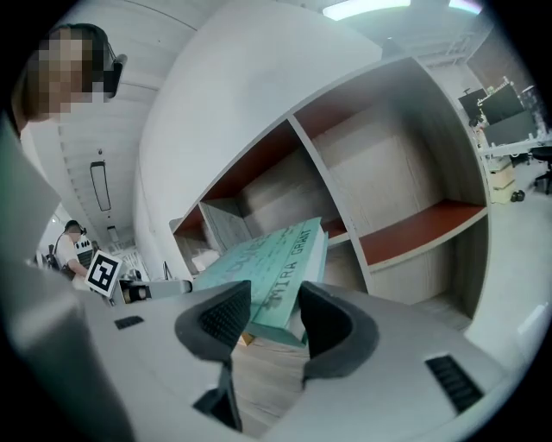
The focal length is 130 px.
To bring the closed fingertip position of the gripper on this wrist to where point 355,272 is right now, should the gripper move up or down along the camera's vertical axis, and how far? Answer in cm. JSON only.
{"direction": "down", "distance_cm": 9.0}

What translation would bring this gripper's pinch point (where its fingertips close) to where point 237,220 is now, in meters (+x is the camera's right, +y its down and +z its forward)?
(-0.119, -0.048, 0.307)

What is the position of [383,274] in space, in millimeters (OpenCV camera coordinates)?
(281, 147, 270)

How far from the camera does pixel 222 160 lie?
0.42 metres

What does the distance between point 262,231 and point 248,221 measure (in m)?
0.06

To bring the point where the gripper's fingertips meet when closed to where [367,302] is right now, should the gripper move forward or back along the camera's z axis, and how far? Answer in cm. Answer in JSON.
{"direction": "back", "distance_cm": 4.5}

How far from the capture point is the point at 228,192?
377 mm

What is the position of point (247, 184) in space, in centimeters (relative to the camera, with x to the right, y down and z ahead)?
(-8.9, -10.8, 39.4)

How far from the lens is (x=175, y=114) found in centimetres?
53.6

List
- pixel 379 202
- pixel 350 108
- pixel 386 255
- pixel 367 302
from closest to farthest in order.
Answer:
pixel 367 302 < pixel 386 255 < pixel 350 108 < pixel 379 202

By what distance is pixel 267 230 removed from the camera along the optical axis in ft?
1.31

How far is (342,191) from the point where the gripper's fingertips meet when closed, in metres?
0.26

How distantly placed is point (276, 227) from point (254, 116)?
350 mm

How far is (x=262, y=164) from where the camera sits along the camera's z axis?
31.0cm

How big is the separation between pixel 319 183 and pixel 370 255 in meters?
0.19

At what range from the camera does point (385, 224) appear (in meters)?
0.25

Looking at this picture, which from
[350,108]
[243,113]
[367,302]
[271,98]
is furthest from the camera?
[243,113]

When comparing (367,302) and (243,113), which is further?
(243,113)

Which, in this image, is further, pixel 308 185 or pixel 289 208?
pixel 289 208

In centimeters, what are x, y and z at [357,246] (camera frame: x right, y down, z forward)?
(12.0, 4.1, 17.2)

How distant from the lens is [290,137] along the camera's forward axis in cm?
24.1

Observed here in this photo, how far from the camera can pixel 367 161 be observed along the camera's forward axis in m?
0.24

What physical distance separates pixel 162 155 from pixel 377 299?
1161 mm

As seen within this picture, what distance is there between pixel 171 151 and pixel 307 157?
0.81 metres

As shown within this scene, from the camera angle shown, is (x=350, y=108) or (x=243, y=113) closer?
(x=350, y=108)

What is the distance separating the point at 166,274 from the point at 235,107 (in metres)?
1.62

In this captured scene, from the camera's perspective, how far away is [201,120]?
44.0cm
